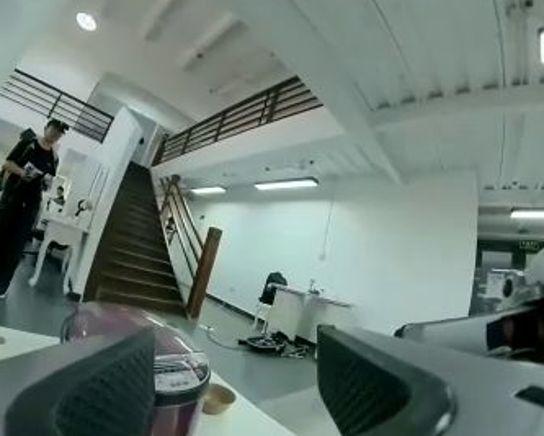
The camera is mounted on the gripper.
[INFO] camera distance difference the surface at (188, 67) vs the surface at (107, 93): 0.85 m
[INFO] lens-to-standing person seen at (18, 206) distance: 1.56 m
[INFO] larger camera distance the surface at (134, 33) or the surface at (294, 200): the surface at (134, 33)
